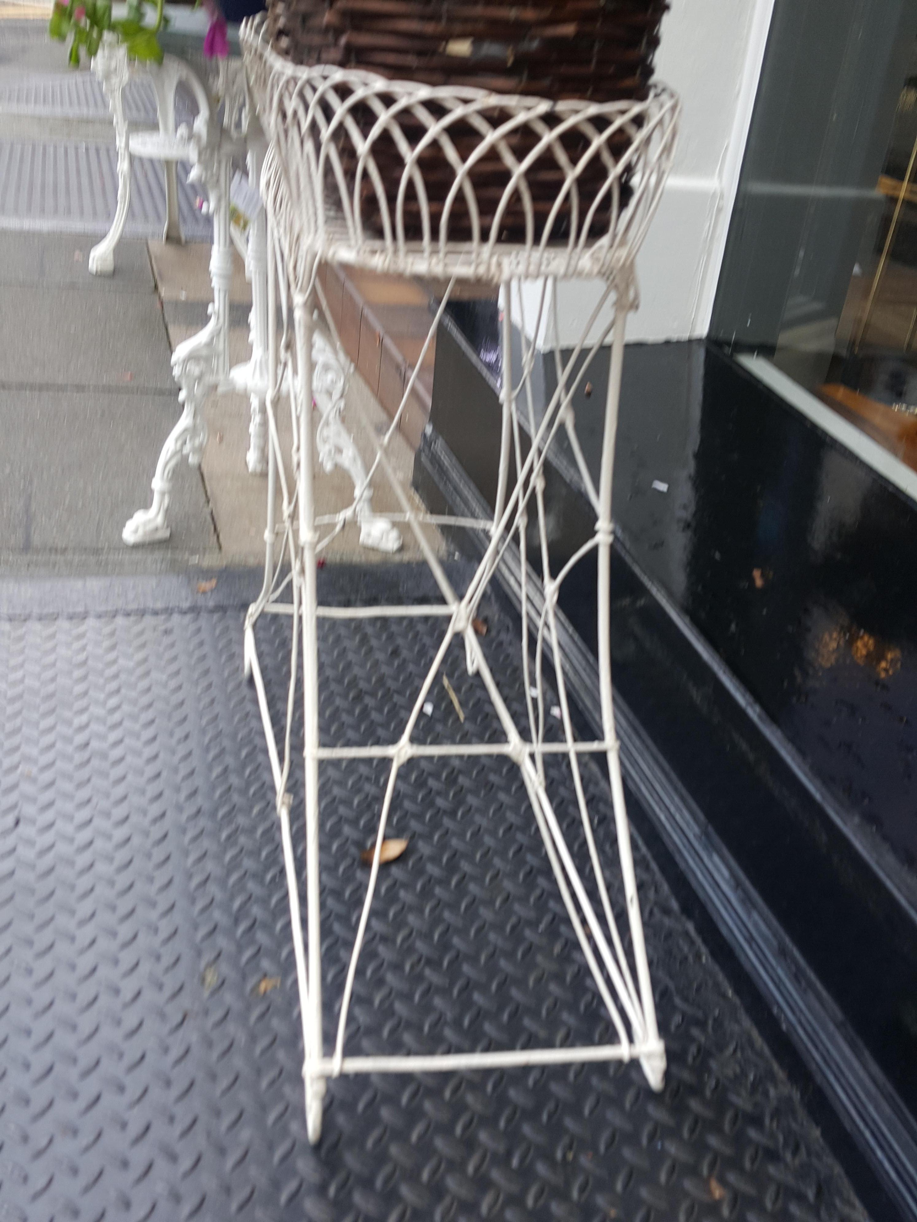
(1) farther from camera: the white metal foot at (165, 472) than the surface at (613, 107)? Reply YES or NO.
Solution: YES.
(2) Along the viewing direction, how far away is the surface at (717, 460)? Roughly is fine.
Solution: 1.72 m.
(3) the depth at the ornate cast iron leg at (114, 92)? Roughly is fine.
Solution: 2.69 m.
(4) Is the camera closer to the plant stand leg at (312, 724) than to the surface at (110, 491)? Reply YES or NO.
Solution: YES.
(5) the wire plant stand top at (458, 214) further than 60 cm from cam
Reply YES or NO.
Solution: YES.
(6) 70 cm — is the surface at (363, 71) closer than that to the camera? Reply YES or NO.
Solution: NO.
